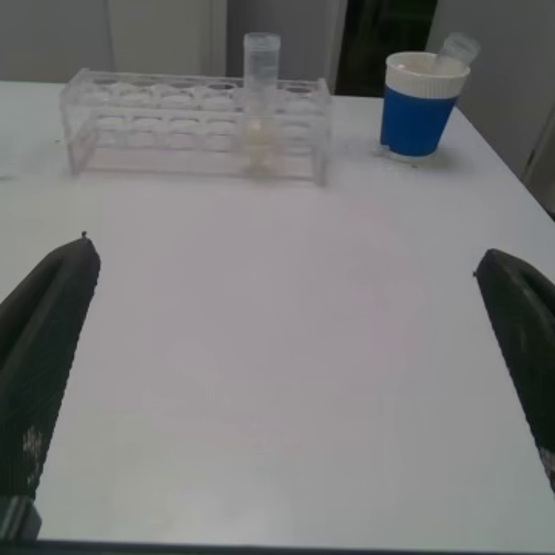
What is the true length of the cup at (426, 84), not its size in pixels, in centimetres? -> 10.4 centimetres
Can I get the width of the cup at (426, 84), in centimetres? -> 6.2 centimetres
